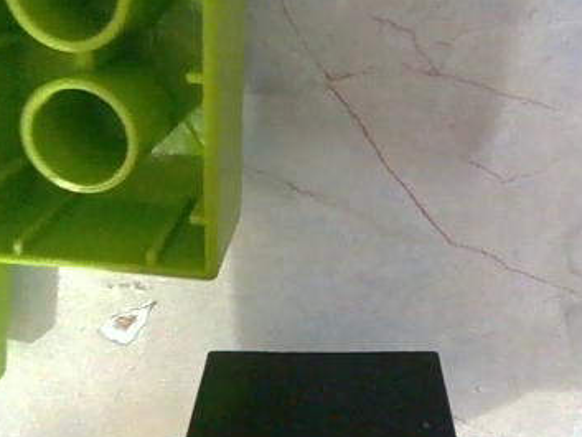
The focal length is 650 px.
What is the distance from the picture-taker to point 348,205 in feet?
0.316

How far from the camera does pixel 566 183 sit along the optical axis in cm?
9.2

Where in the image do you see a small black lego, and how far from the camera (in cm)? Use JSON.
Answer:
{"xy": [320, 411], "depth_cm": 8.0}

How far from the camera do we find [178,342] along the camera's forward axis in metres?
0.110

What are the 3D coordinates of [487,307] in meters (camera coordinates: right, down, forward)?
(0.031, 0.014, 0.101)

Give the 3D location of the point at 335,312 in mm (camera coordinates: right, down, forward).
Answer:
(7, 15, 104)

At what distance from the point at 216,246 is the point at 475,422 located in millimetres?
63

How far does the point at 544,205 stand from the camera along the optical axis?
0.094 meters

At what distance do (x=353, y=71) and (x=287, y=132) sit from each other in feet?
0.042

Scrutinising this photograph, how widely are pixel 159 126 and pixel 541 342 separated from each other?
0.226 ft

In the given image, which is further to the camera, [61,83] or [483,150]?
[483,150]

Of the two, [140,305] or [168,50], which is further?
[140,305]

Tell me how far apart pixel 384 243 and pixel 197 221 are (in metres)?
0.035

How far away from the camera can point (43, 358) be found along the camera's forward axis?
0.114 meters

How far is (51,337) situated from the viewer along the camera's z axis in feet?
0.367

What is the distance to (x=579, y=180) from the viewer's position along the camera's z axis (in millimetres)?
92

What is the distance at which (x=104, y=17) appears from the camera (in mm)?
79
